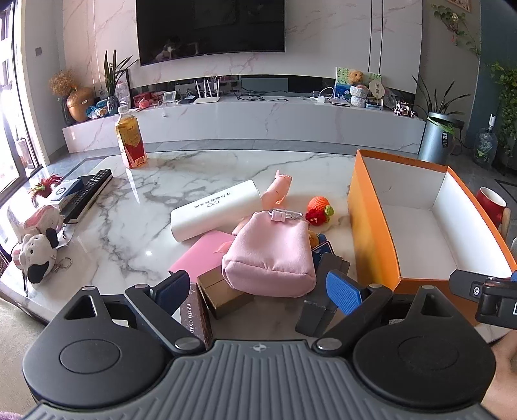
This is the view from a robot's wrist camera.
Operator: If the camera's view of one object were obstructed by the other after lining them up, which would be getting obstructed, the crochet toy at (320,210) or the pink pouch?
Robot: The crochet toy.
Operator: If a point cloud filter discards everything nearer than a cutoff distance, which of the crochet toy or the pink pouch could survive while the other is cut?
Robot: The crochet toy.
